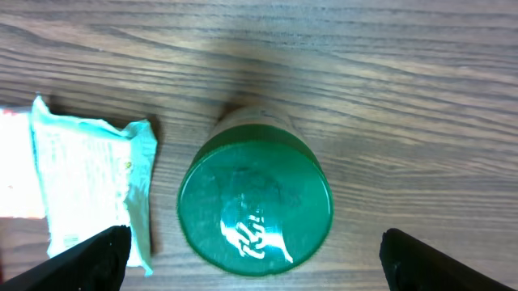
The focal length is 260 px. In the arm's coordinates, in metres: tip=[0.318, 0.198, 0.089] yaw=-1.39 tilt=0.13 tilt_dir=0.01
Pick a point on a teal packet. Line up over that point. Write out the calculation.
Teal packet: pixel (94, 157)
Going straight down, the gripper lands at: (255, 216)
Gap right in the image ≈ -0.101 m
Gap up in the image ≈ 0.005 m
Image right, in the arm's axes = (cos(yaw), sin(yaw)) = (cos(-1.39), sin(-1.39)) = (0.180, -0.984)
Image up, in the arm's axes = (-sin(yaw), cos(yaw)) = (0.984, 0.180)
Move = gap right × image right + gap up × image up = -0.101 × (0.180, -0.984) + 0.005 × (0.984, 0.180) = (-0.013, 0.100) m
New position = tip + move = (0.318, 0.198) + (-0.013, 0.100) = (0.305, 0.298) m
Distance to move = √((-0.013)² + 0.100²) = 0.101 m
Lined up before moving (within 0.02 m)? 0.101 ≥ 0.02, so no
